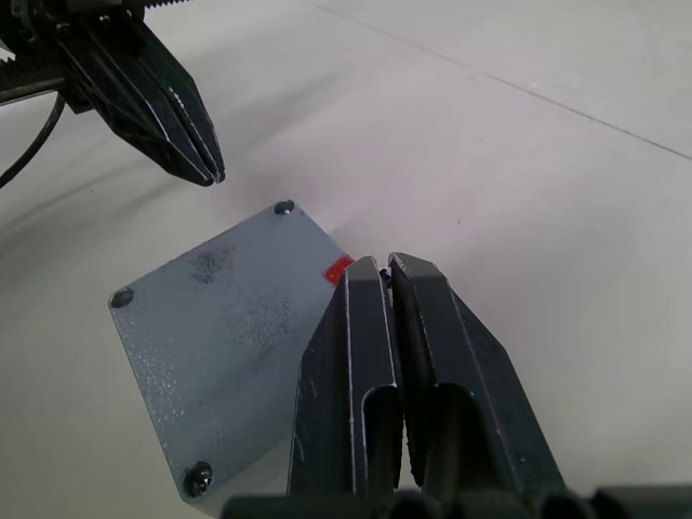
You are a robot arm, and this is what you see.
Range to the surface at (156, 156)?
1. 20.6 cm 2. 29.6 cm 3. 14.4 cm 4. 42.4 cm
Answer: 3
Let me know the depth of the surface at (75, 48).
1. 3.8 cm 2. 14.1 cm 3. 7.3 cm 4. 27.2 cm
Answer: 2
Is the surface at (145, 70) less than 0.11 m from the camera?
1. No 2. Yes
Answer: 1
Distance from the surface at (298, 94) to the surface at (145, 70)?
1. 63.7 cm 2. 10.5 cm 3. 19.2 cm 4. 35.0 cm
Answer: 3
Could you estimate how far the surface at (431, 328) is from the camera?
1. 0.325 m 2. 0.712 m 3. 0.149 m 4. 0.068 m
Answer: 4
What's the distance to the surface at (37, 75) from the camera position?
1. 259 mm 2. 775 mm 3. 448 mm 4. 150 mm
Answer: 4
